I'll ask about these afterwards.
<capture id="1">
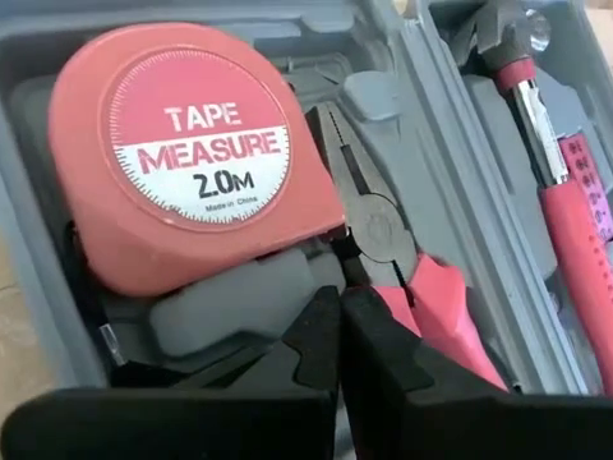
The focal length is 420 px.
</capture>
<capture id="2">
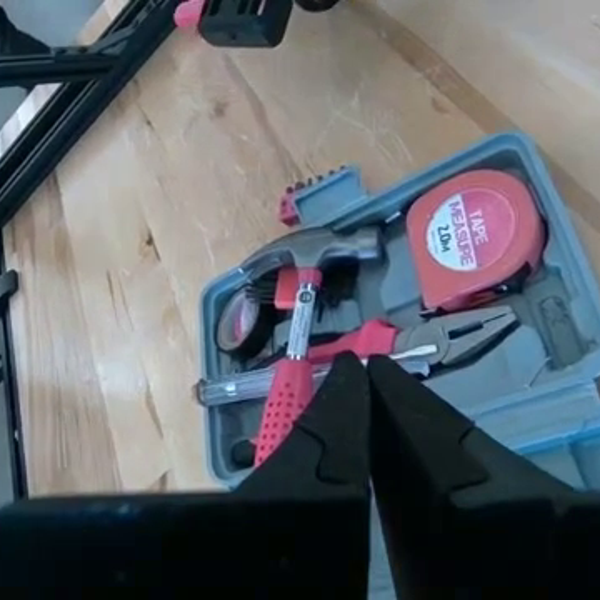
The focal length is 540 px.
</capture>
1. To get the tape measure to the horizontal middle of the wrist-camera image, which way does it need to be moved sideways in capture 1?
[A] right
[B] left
[A]
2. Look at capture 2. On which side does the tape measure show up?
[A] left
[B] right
[B]
